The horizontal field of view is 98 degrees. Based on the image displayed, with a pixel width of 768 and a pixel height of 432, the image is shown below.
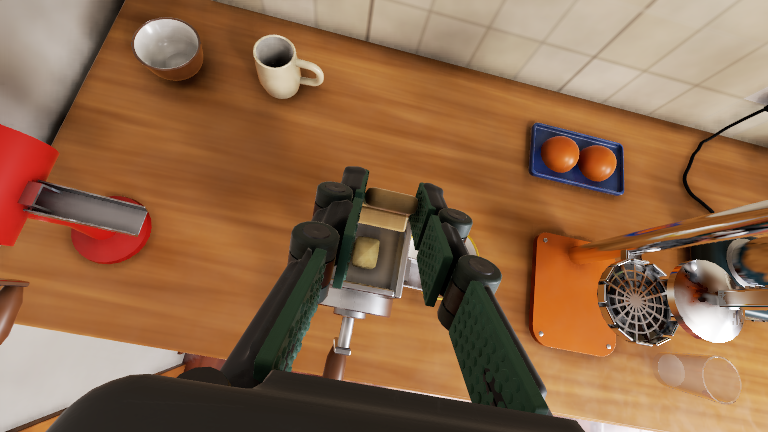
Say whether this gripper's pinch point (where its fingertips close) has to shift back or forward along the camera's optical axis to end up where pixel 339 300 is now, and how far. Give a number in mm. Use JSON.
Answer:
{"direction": "forward", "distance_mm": 125}

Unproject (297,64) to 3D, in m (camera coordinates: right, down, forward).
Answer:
(-0.138, -0.242, 0.538)

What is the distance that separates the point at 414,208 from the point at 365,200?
2.5 centimetres

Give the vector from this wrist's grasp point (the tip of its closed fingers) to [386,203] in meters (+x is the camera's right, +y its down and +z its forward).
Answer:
(-0.002, -0.004, -0.003)

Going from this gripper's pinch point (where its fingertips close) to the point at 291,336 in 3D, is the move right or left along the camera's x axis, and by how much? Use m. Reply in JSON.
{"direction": "left", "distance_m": 0.024}

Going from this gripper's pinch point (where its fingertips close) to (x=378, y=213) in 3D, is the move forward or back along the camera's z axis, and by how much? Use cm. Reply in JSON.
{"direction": "forward", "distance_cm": 6.0}

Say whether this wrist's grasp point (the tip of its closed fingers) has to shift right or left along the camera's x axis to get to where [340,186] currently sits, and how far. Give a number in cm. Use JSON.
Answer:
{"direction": "left", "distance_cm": 2.2}

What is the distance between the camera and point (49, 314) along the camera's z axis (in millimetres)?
463

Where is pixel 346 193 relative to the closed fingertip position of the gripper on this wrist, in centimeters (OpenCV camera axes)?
(-1.9, -0.7, -2.5)

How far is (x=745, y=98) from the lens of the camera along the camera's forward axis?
62.1 cm

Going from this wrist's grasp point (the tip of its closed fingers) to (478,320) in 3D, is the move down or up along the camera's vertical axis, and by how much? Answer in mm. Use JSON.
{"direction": "down", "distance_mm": 34}

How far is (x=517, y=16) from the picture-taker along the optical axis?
54.6cm

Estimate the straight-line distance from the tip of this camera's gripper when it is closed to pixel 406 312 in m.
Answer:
0.397

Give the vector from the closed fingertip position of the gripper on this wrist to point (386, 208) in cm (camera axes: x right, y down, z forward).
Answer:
(-0.2, -0.2, -0.1)

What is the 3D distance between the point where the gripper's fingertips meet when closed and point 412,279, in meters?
0.227

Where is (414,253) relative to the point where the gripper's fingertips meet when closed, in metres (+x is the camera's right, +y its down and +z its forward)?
(0.047, 0.063, 0.377)

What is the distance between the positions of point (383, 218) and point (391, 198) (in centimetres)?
6.4

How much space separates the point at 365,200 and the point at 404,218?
0.067 metres

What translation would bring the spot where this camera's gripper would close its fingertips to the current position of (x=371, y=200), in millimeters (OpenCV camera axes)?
(-9, -5, -3)

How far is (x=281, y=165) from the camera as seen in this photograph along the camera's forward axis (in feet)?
1.854
